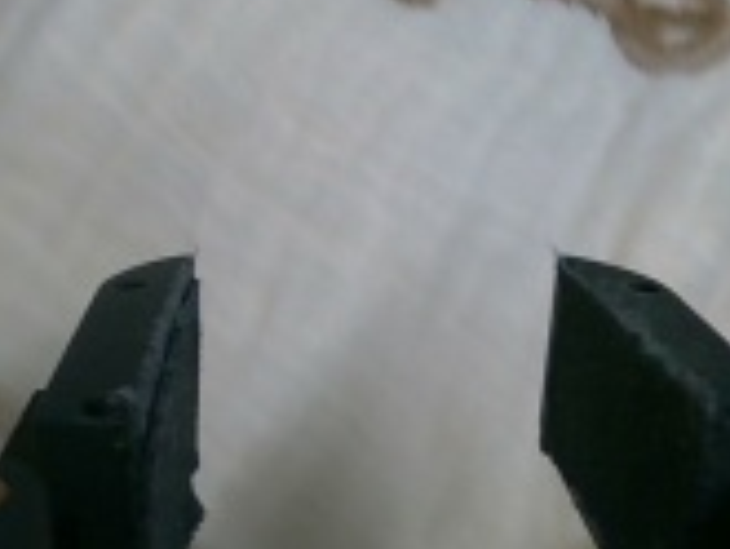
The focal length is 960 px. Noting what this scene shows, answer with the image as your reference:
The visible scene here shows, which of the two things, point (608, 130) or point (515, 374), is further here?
point (608, 130)

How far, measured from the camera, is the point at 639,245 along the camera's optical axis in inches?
6.58

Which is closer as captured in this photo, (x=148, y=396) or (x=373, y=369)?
(x=148, y=396)

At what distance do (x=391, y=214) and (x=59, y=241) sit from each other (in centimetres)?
5.4

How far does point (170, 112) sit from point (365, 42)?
38mm

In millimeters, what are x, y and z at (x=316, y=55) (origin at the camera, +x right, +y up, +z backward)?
(-9, 39, -171)

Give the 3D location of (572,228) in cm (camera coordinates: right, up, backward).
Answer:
(3.5, 0.8, -16.6)

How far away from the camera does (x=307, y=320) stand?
0.492 ft

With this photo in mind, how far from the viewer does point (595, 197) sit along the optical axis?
170 millimetres

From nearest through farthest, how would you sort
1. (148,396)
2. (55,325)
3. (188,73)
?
1. (148,396)
2. (55,325)
3. (188,73)

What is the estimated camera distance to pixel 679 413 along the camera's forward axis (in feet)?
0.254

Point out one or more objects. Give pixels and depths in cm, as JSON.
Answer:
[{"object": "cloth", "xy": [418, 183], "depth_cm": 16.4}]

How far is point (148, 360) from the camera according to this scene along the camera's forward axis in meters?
0.080

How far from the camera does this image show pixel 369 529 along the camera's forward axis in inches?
5.45

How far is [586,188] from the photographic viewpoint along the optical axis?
0.170 metres

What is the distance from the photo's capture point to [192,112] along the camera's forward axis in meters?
0.161

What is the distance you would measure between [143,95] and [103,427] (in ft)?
0.333
